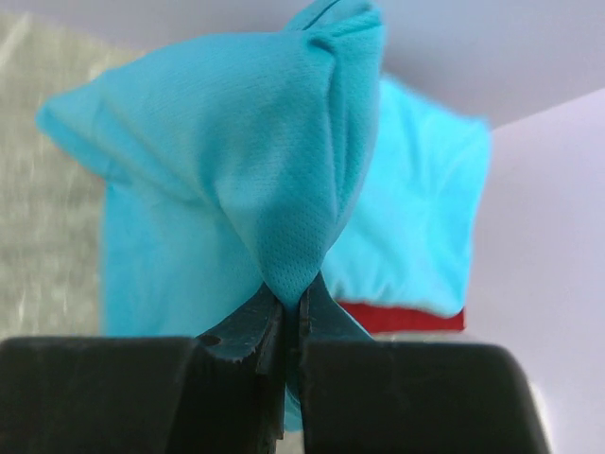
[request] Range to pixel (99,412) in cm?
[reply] 3.0 cm
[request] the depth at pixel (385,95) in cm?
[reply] 33.0 cm
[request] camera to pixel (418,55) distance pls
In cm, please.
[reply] 33.8 cm
